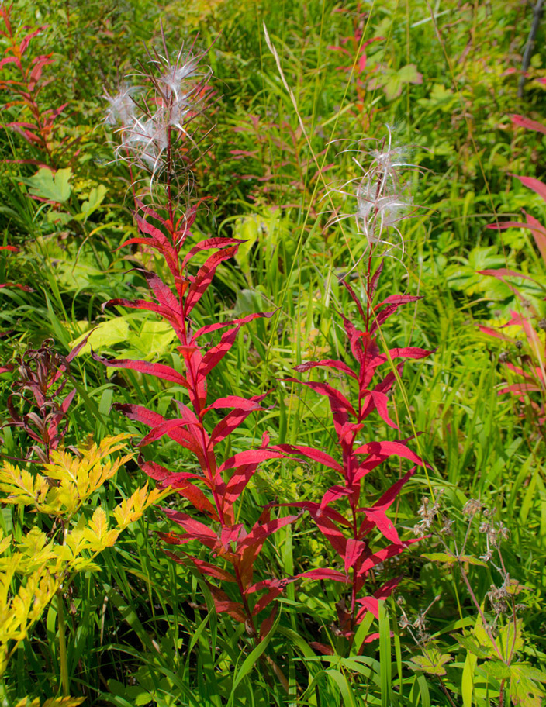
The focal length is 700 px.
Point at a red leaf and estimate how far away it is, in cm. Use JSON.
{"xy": [144, 368], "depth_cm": 80.1}
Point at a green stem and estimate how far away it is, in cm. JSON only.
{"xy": [62, 644], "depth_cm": 76.5}
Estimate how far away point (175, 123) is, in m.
0.732
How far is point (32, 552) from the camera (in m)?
0.766
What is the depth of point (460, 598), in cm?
99.6
